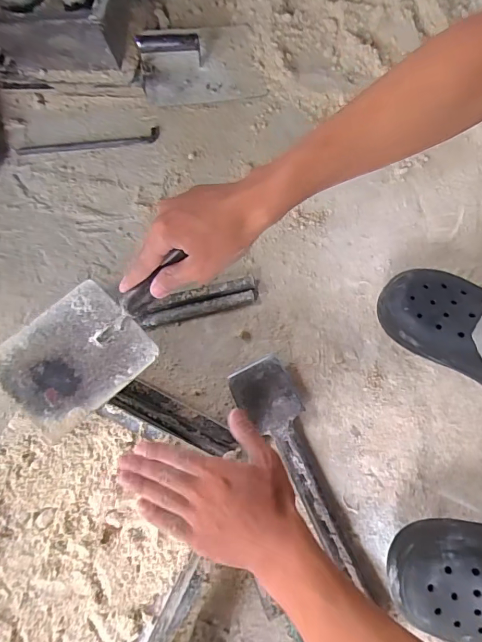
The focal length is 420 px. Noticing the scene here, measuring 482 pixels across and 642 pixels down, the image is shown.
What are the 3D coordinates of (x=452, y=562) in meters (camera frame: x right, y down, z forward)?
(0.219, 0.247, 0.419)

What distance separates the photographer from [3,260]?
67.4cm

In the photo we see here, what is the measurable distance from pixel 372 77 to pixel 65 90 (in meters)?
0.53

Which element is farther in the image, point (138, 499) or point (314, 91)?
point (314, 91)

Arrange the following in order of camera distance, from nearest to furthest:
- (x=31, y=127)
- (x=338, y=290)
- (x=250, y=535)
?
(x=250, y=535) < (x=338, y=290) < (x=31, y=127)

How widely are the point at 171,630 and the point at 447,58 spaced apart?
63.5 centimetres

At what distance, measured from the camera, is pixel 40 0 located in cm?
64.8

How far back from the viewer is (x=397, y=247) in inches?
23.67

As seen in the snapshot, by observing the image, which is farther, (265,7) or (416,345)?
(265,7)

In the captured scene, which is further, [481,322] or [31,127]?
[31,127]

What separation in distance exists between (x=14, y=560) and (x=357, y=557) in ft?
1.17

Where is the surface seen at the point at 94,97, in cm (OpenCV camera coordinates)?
(-24.4, -38.3, 72.5)

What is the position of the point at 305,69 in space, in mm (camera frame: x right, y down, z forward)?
(115, -448, 706)

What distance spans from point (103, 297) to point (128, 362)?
73mm

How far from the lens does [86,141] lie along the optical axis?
28.15 inches

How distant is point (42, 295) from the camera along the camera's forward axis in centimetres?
65.2

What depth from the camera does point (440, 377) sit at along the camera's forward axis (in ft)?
1.76

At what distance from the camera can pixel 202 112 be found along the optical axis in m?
0.71

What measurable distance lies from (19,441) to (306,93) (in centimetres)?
65.3

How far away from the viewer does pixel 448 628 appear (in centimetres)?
42.0

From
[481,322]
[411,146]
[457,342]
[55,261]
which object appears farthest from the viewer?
[55,261]

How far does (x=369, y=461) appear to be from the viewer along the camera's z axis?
524 millimetres

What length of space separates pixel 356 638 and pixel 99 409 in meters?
0.30
